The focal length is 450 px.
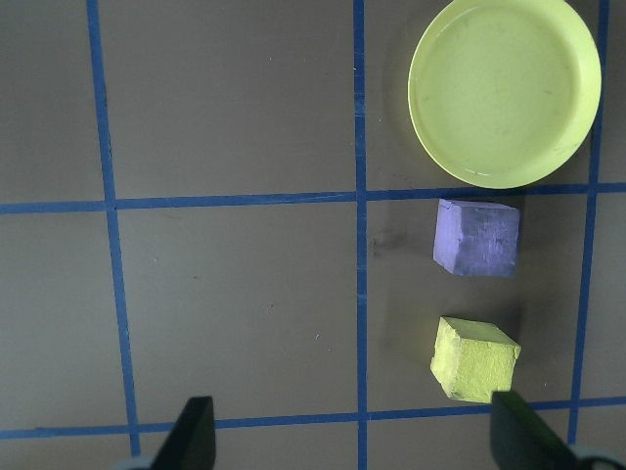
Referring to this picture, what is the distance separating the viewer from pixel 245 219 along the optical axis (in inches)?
17.82

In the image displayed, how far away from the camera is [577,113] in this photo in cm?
43.9

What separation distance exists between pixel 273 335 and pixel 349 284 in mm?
96

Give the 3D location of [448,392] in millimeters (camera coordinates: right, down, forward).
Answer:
(126, 151, 434)

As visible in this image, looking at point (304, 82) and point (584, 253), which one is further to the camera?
point (584, 253)

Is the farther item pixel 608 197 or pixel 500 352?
pixel 608 197

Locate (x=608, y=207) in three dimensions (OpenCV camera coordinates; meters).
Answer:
(0.305, -0.028, 0.471)

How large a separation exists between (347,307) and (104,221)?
25.9cm

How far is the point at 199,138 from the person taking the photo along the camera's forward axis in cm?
43.6

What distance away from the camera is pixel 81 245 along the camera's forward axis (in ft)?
1.469

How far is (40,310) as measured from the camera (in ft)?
1.498

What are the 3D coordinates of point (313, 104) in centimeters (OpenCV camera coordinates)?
(-0.3, -12.6, 43.7)

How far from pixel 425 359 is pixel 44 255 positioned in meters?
0.407

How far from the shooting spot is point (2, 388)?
1.537 feet

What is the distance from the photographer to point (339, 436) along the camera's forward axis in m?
0.499

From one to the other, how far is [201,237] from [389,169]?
0.655ft

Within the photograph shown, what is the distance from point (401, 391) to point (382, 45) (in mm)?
358

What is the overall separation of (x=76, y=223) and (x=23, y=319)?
116 millimetres

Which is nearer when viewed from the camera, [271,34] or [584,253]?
[271,34]

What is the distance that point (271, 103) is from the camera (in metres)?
0.434

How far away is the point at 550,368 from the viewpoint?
0.500 metres
